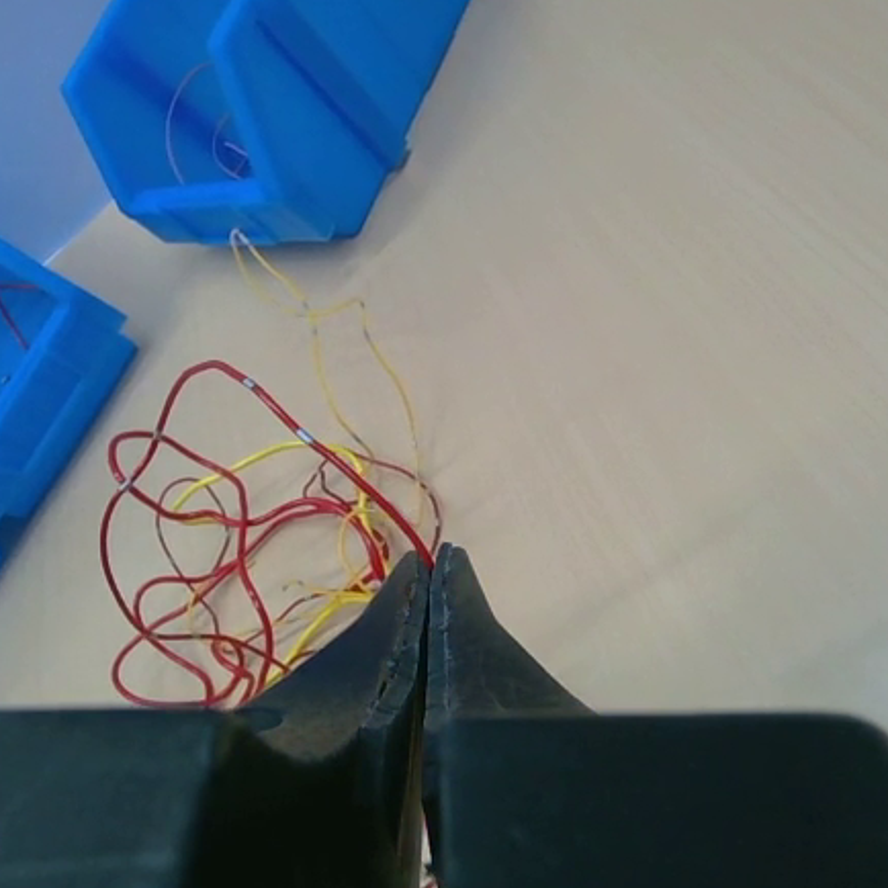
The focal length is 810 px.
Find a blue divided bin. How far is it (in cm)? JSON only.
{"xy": [289, 72], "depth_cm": 35.5}
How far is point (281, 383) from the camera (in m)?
0.403
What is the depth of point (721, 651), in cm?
23.4
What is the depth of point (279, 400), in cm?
39.8
